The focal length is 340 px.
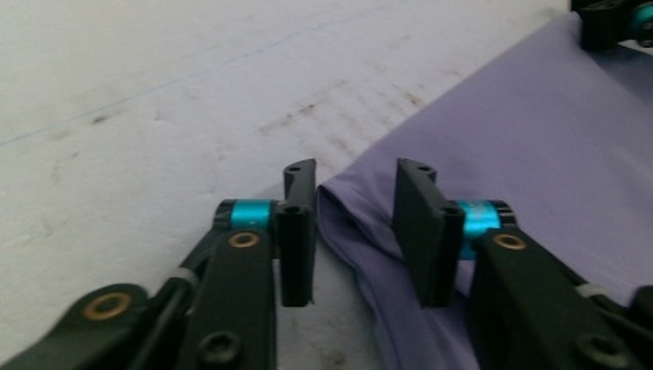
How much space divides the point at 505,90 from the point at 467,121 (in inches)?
1.56

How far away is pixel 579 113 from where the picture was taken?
164 millimetres

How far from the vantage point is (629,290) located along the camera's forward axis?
104mm

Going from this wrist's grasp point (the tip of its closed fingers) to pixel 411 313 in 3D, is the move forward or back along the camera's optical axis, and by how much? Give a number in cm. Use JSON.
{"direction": "back", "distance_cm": 2.5}

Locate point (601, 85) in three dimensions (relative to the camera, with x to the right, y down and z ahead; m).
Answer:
(0.149, -0.054, 0.180)

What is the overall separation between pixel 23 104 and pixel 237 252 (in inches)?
4.30

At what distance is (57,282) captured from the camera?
0.090 metres

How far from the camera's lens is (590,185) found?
0.439 ft

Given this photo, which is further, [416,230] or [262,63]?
[262,63]

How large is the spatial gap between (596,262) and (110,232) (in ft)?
0.504

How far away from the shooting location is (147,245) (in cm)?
9.9

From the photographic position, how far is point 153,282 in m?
0.094

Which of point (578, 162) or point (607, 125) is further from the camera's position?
point (607, 125)

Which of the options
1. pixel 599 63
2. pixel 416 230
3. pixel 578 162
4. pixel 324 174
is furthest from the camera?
pixel 599 63

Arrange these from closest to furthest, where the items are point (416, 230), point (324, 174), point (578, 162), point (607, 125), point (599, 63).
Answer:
point (416, 230) < point (324, 174) < point (578, 162) < point (607, 125) < point (599, 63)

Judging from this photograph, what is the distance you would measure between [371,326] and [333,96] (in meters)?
0.093

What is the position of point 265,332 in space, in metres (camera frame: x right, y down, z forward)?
(-0.009, 0.021, 0.048)

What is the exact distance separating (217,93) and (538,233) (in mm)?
128

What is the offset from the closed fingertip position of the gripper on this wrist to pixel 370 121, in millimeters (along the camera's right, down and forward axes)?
(9, -34, 26)

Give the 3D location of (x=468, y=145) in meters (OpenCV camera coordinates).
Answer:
(0.057, -0.016, 0.133)

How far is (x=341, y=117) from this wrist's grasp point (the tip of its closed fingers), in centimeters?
4.3

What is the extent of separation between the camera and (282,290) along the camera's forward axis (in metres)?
0.077

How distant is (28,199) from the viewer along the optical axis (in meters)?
0.099

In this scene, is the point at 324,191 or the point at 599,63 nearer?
the point at 324,191

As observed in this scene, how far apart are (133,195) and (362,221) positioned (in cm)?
7.3

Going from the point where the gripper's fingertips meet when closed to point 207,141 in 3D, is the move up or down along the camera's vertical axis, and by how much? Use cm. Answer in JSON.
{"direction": "up", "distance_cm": 2.3}

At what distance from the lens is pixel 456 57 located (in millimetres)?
173
